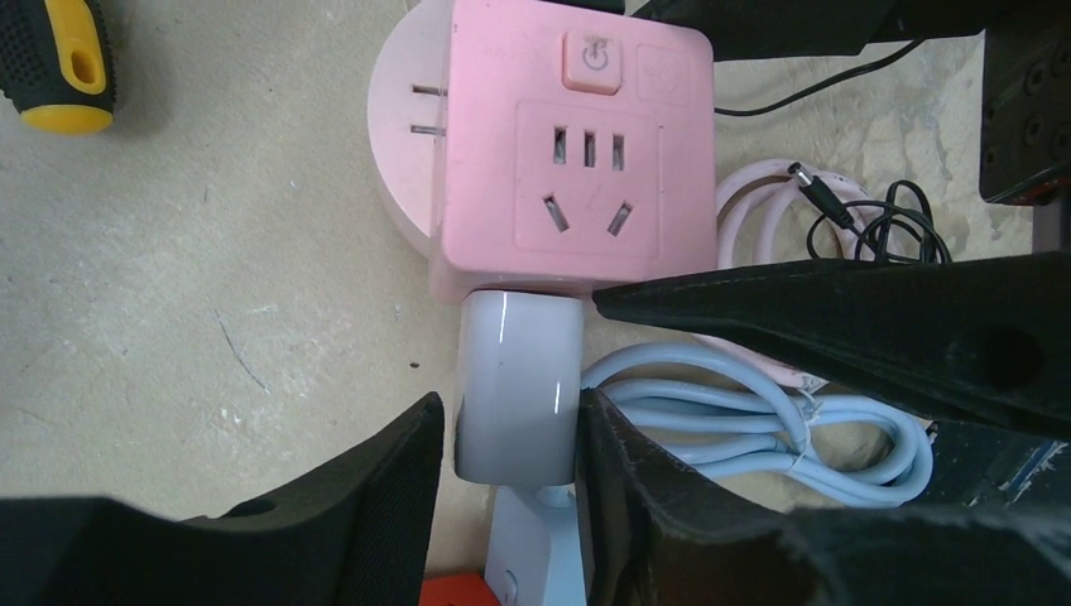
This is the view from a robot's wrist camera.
Query: Scanning upward from the bottom edge of the image, which of the white cylindrical plug @ (522, 328) or the pink cube-shaped socket do you hit last?
Result: The pink cube-shaped socket.
Query: If this photo were printed on thin paper and viewed through the back against a light, would the pink cube-shaped socket appear to the right or left of the black plug @ (816, 190)?
Result: Right.
Query: If a zoomed-in crop is centered on the white cylindrical plug @ (522, 328) and I want it on the black plug @ (816, 190) instead, which way do I slide the crop, right or left?
Result: Right.
Query: Which fits the blank to make this false, closer to or farther from: 'the black plug @ (816, 190) is ___ the camera than the pink cube-shaped socket'?
Result: Closer to.
Query: If a function returns true when its first argument is farther from the camera, does `check(the black plug @ (816, 190), the pink cube-shaped socket)` return true?
Result: Yes.
